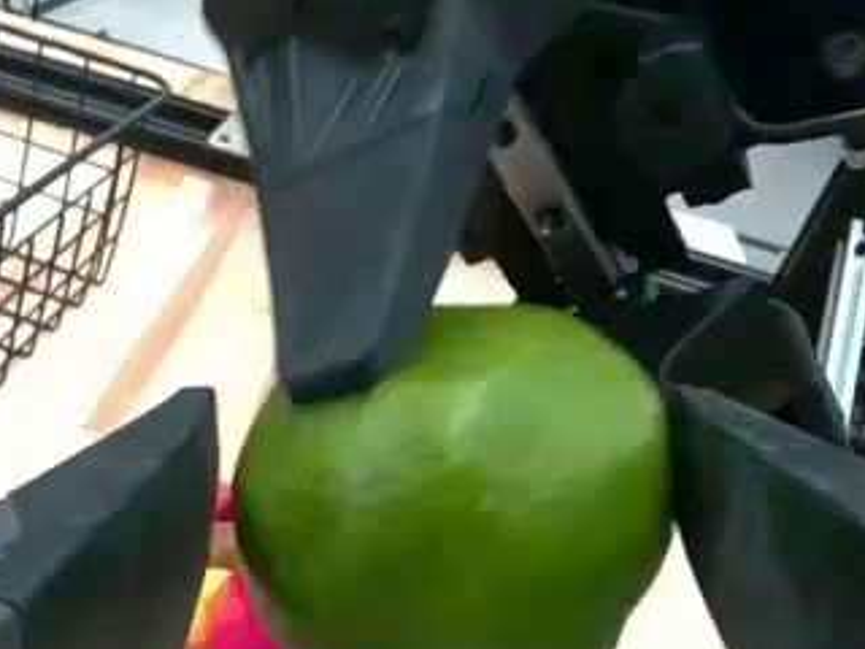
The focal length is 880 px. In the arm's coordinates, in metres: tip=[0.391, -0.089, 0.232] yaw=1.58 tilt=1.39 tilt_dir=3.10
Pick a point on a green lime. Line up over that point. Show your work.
Green lime: pixel (455, 493)
Spot straight below the gripper: (445, 422)
Error right in the picture ≈ -0.005 m
Error up in the picture ≈ -0.026 m
Picture right, in the arm's axes = (cos(yaw), sin(yaw)) = (cos(1.58), sin(1.58)) = (-0.009, 1.000)
Picture up, in the arm's axes = (-sin(yaw), cos(yaw)) = (-1.000, -0.009)
Move = error right × picture right + error up × picture up = -0.005 × (-0.009, 1.000) + (-0.026) × (-1.000, -0.009) = (0.026, -0.005) m
Target = tip + move = (0.391, -0.089) + (0.026, -0.005) = (0.417, -0.094) m
Length of the move = √(0.026² + (-0.005)²) = 0.026 m
Lined up already (within 0.02 m)? 0.026 ≥ 0.02, so no
